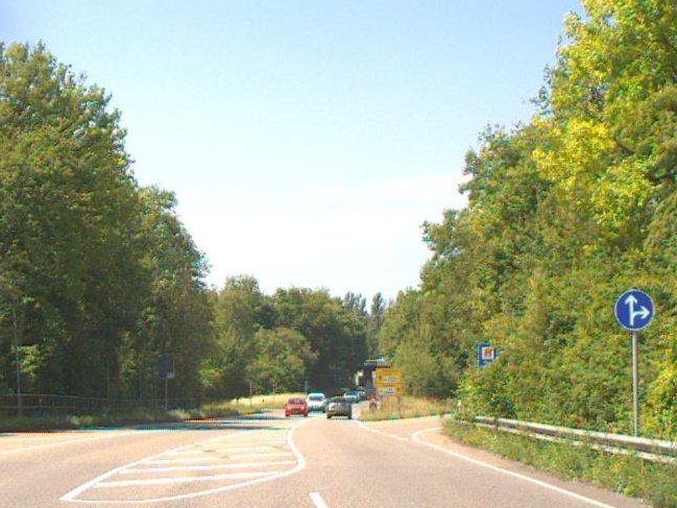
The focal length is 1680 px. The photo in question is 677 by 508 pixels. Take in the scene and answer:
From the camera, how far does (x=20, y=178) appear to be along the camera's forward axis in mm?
68436

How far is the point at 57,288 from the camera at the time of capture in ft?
239

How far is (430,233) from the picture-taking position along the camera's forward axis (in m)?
64.3

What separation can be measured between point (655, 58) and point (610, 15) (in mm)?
1336

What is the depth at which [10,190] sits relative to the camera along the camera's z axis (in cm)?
6863

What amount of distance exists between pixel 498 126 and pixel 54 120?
72.3 ft

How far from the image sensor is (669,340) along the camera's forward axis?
2659 cm

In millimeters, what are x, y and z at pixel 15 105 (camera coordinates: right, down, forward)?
(-13872, -6076, 72028)

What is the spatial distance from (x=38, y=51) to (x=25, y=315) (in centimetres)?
1187

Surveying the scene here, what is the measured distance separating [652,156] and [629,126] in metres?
4.12

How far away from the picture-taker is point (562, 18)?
4060 centimetres

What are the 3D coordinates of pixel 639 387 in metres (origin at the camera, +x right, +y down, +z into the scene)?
(5.26, 2.24, 29.82)

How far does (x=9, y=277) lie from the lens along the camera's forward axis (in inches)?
2607

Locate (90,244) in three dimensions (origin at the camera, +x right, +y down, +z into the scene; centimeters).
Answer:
(-1094, -41, 7378)

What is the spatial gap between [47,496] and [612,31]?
18.1 meters

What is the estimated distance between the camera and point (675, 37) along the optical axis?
130 ft

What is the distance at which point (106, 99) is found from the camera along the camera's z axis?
74.0 m
